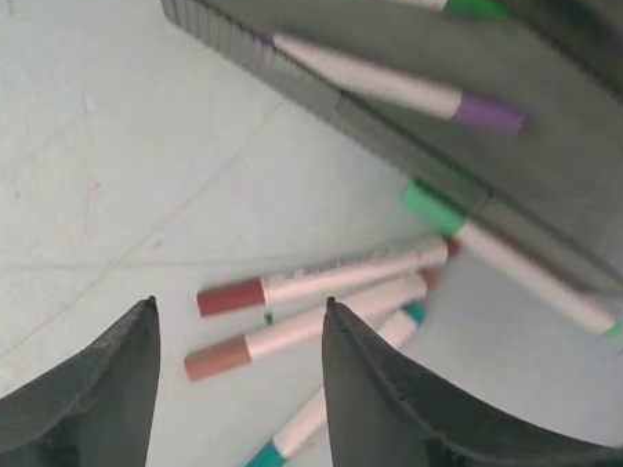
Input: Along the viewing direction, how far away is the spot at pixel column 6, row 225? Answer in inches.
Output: Relative to the camera, the spot at pixel column 6, row 225 sits at a depth of 10.2 in.
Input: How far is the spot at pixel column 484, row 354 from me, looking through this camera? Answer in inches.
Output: Measured from the camera, the spot at pixel column 484, row 354 is 11.6 in away.
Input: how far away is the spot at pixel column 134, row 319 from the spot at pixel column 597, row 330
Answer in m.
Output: The real-world distance between the spot at pixel column 597, row 330 and the spot at pixel column 134, row 319 is approximately 0.250 m.
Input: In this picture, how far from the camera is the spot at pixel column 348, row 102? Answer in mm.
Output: The spot at pixel column 348, row 102 has a depth from the camera of 231 mm.
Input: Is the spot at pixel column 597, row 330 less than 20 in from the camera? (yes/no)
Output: yes
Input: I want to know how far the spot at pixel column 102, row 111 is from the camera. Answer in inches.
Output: The distance between the lens and the spot at pixel column 102, row 111 is 10.4 in.
